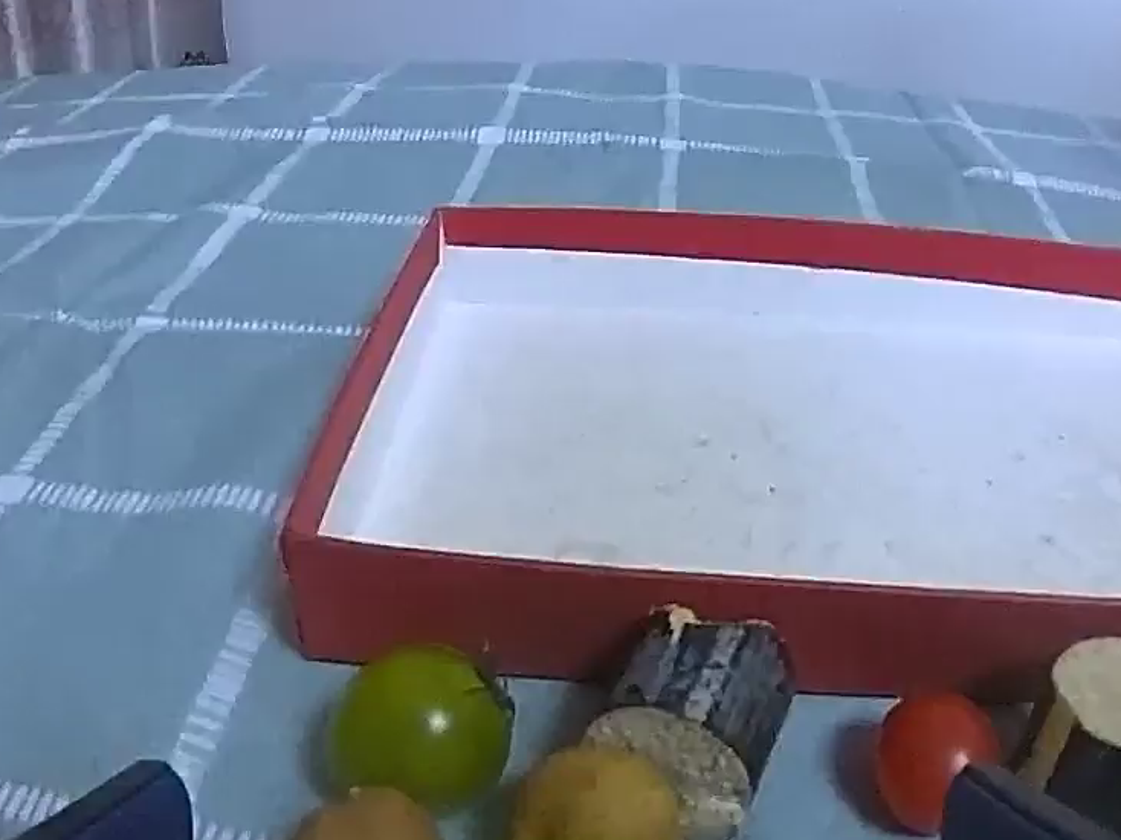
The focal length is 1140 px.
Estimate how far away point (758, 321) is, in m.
0.38
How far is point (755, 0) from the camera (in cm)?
108.8
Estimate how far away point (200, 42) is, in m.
1.32
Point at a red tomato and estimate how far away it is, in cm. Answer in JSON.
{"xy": [935, 732], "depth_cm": 20.4}
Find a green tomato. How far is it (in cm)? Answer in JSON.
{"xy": [426, 726], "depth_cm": 19.6}
